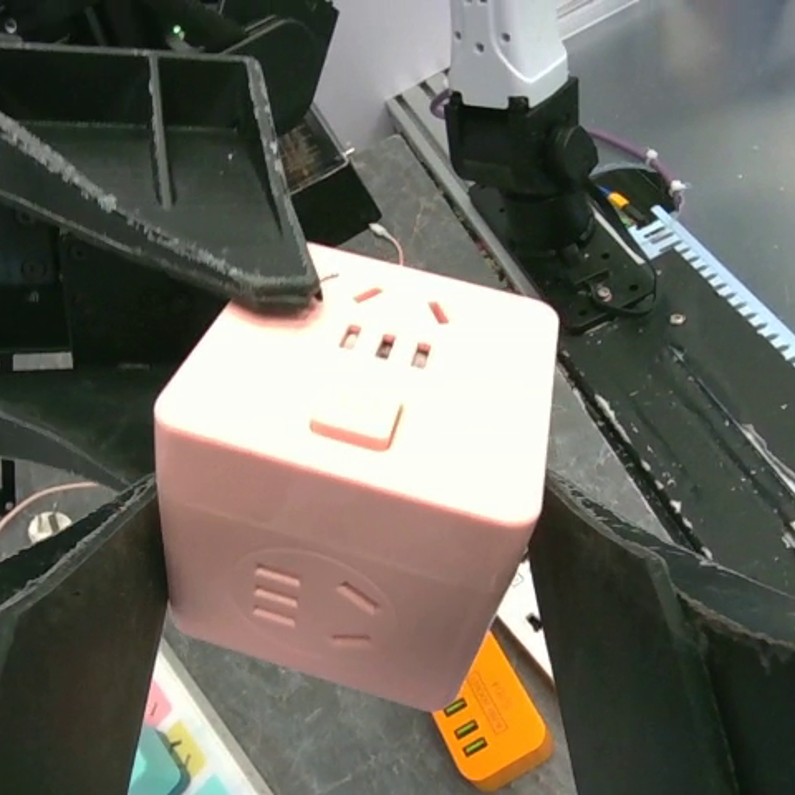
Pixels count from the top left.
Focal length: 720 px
open gripper how much for the pink cube socket at pixel [353, 414], in inches? About 2.2 inches
How far apart, point to point, are the orange power strip at pixel [489, 724] and the pink cube socket at pixel [353, 414], in inches? About 12.3 inches
